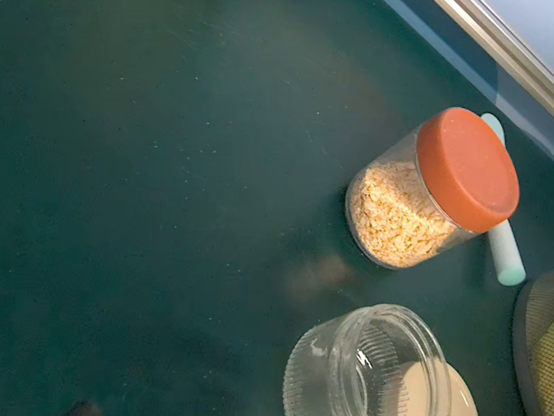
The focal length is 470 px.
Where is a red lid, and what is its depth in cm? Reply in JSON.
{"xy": [469, 173], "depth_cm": 28.5}
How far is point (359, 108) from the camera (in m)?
0.430
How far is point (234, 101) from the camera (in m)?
0.347
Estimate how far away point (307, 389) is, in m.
0.252
